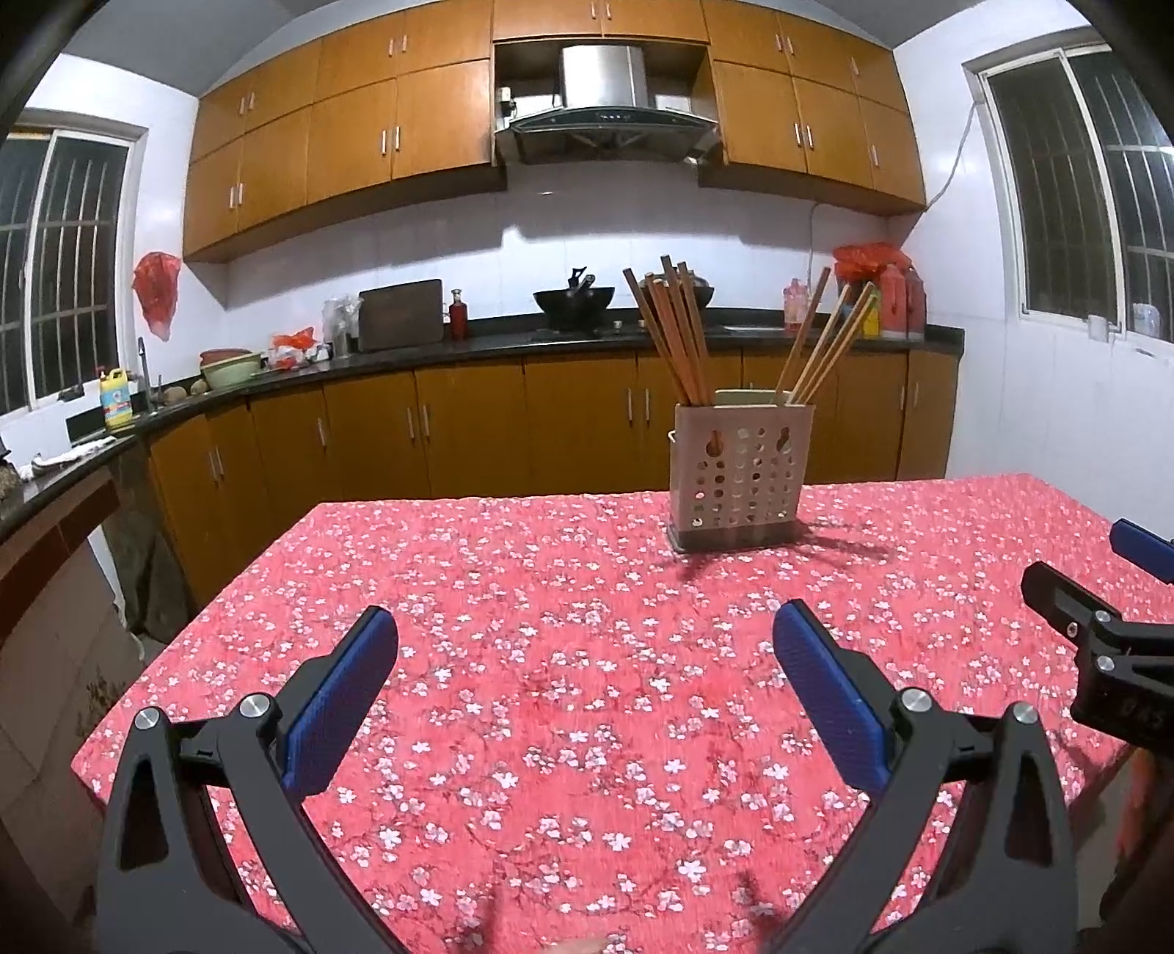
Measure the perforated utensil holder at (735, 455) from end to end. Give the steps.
Physical size ≈ 15.7 cm
Edge pixels: (741, 390), (741, 548)
Apparent size = 548 - 390 = 158 px
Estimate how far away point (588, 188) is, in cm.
176.6
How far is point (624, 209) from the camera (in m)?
1.805
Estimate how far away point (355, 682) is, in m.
0.085
